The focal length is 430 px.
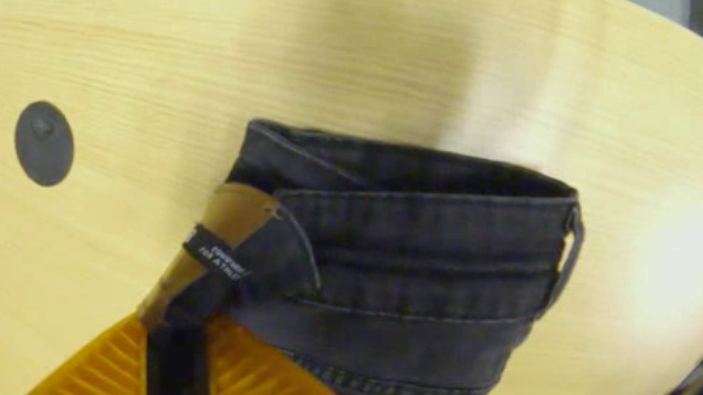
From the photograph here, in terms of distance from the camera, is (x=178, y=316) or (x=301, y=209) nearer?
(x=178, y=316)

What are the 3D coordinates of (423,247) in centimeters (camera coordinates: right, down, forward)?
(3.2, 2.4, 18.0)

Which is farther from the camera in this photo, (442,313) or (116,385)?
(442,313)

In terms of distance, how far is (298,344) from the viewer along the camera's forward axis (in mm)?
191

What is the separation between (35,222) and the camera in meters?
0.229

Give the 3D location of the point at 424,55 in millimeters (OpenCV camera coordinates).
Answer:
(37, -68, 179)

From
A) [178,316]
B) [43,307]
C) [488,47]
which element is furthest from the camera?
[43,307]

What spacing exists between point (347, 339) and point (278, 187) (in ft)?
0.288

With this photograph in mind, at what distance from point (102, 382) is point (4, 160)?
24.3 centimetres

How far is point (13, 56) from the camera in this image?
0.201 meters

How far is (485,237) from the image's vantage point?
17.4 centimetres

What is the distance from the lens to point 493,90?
17.8cm

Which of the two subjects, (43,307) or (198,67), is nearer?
(198,67)

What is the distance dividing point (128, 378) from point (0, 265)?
0.267 m

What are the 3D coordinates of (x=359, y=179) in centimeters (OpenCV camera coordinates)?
(0.4, -0.9, 18.7)

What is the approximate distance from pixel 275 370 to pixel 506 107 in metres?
0.149

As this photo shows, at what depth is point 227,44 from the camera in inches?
7.32

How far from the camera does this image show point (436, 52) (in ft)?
0.583

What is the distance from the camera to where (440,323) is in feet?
0.591

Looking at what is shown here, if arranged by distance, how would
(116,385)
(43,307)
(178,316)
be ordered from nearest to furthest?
(116,385), (178,316), (43,307)

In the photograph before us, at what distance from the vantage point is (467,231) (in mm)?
175

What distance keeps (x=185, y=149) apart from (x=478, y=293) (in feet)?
0.539

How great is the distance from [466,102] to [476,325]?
10.9 centimetres
